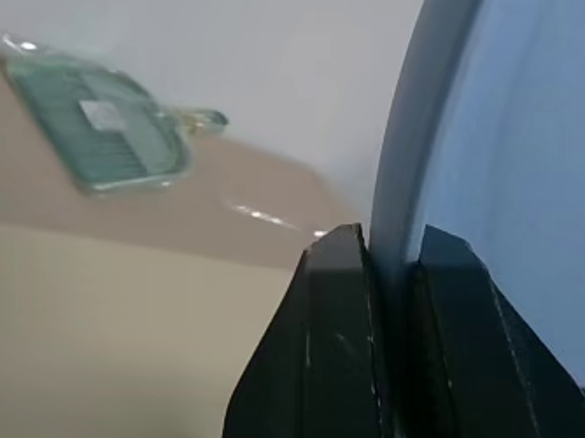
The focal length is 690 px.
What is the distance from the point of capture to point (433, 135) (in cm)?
7.3

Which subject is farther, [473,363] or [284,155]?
[284,155]

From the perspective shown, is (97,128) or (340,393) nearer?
(340,393)

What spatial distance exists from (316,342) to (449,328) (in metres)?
0.014

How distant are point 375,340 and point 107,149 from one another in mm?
505

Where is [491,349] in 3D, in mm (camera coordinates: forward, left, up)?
(68, -20, -13)

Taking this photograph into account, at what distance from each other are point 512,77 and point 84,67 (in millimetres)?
551

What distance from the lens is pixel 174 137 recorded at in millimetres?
612

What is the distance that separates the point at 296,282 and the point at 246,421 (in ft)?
0.060

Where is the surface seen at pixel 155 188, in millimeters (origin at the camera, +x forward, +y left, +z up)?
(573, 113, 26)

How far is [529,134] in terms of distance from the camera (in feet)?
0.384

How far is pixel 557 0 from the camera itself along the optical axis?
10.8 cm

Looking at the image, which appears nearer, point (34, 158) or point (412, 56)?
point (412, 56)

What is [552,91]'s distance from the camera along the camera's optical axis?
0.381ft

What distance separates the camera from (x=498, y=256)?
0.413ft

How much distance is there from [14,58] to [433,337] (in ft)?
1.851

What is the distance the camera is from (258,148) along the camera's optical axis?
81.9 cm

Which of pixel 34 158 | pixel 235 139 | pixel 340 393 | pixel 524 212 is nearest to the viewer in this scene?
pixel 340 393

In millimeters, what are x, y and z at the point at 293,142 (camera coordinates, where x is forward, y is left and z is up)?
(847, -2, 94)

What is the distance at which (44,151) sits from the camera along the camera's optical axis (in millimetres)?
512

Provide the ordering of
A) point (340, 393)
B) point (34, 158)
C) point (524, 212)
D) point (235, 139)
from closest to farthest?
1. point (340, 393)
2. point (524, 212)
3. point (34, 158)
4. point (235, 139)

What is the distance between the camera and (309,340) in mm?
70

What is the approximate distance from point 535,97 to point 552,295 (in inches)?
1.90
